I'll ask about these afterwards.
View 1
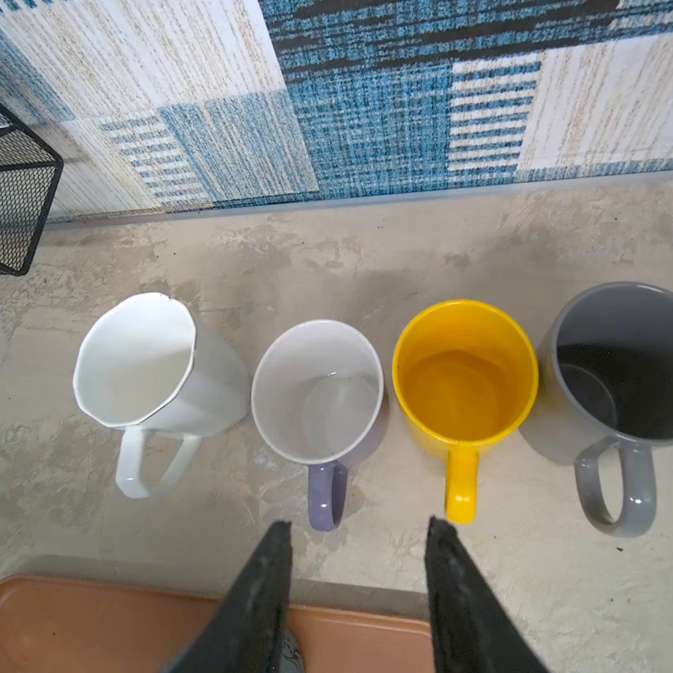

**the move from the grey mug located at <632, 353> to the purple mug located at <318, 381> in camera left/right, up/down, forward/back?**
left: 20.7 cm; down: 2.7 cm; forward: 8.6 cm

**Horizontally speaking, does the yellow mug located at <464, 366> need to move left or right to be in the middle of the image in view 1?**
left

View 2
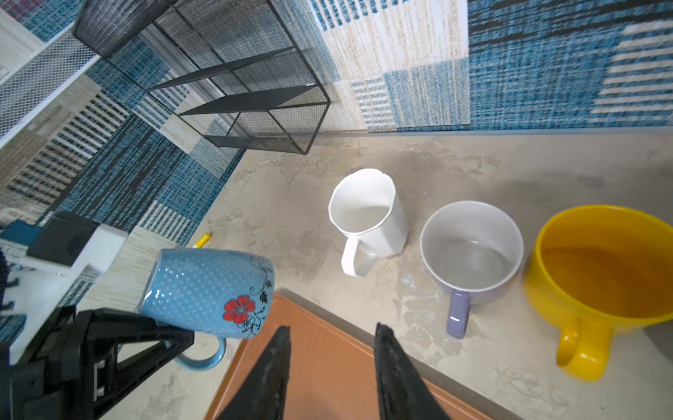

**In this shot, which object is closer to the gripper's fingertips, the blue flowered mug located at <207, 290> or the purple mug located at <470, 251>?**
the blue flowered mug

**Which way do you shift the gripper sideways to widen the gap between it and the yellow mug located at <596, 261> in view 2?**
left

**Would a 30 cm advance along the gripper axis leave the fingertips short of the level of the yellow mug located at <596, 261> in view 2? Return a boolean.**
false

